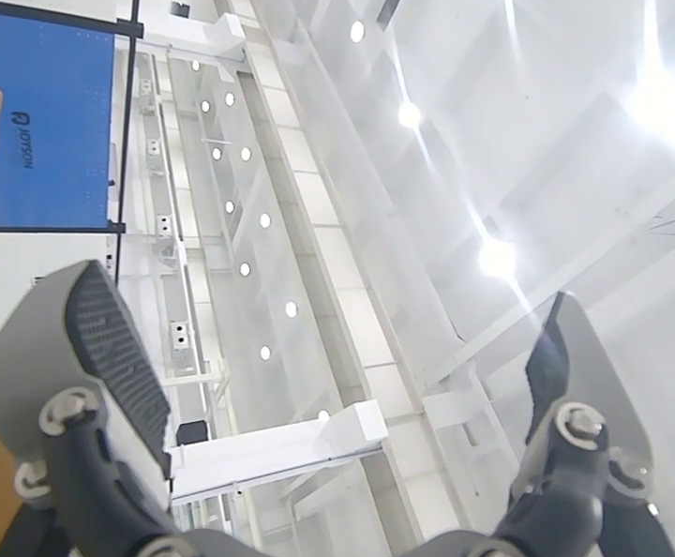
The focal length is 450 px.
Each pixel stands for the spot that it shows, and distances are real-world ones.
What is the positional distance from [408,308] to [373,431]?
1.885m

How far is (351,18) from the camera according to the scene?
23.512 ft

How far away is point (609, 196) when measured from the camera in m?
4.320

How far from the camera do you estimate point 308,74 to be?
7.959m

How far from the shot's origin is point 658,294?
390.7cm

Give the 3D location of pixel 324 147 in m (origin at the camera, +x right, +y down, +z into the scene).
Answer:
(-0.210, -2.305, 7.846)

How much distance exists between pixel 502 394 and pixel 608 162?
10.884 feet

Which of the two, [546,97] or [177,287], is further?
[177,287]

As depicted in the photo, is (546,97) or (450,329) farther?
(450,329)

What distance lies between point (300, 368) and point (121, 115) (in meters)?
5.679

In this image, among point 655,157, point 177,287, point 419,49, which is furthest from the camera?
point 177,287

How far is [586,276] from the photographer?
4.652m

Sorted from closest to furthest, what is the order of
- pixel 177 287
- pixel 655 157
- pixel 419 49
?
pixel 655 157
pixel 419 49
pixel 177 287

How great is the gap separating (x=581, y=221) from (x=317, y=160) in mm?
4611

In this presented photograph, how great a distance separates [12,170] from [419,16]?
18.362 ft

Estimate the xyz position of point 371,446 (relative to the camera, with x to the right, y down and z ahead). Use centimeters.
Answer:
(51.0, 246.7, 656.6)

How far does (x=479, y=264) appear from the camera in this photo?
19.350ft

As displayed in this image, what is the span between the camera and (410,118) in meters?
6.415

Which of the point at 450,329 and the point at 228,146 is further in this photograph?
the point at 228,146

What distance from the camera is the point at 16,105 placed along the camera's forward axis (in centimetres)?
214.0

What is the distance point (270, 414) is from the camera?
26.509 feet

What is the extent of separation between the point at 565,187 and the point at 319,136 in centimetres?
448.8

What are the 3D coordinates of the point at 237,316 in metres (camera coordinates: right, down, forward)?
(-1.867, 0.716, 8.449)
